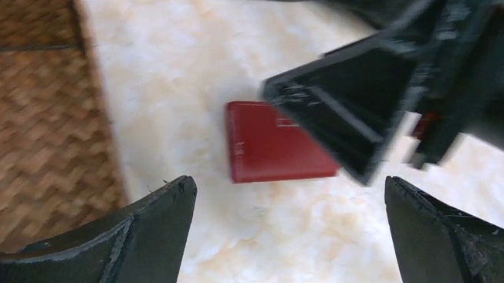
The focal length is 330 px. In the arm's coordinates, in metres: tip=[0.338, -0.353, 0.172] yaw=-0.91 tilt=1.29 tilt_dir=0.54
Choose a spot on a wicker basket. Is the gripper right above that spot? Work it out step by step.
Wicker basket: at (38, 180)
Spot straight below the gripper: (219, 230)
Gap right in the picture ≈ -0.135 m
Gap up in the picture ≈ 0.027 m
Picture right, in the arm's axes = (cos(yaw), sin(yaw)) = (cos(-0.91), sin(-0.91)) = (0.614, -0.790)
Picture up, in the arm's axes = (-sin(yaw), cos(yaw)) = (0.790, 0.614)
Move = gap right × picture right + gap up × picture up = -0.135 × (0.614, -0.790) + 0.027 × (0.790, 0.614) = (-0.062, 0.123) m
Goal = tip + move = (0.338, -0.353) + (-0.062, 0.123) = (0.276, -0.230) m
Distance to move = √((-0.062)² + 0.123²) = 0.138 m
Lined up (within 0.02 m)? 0.138 ≥ 0.02, so no
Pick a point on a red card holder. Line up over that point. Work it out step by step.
Red card holder: at (275, 153)
Spot straight below the gripper: (219, 230)
Gap right in the picture ≈ 0.041 m
Gap up in the picture ≈ 0.067 m
Picture right, in the arm's axes = (cos(yaw), sin(yaw)) = (cos(-0.91), sin(-0.91)) = (0.614, -0.790)
Picture up, in the arm's axes = (-sin(yaw), cos(yaw)) = (0.790, 0.614)
Move = gap right × picture right + gap up × picture up = 0.041 × (0.614, -0.790) + 0.067 × (0.790, 0.614) = (0.078, 0.009) m
Goal = tip + move = (0.338, -0.353) + (0.078, 0.009) = (0.416, -0.344) m
Distance to move = √(0.078² + 0.009²) = 0.079 m
Lined up to begin with (within 0.02 m)? 0.079 ≥ 0.02, so no
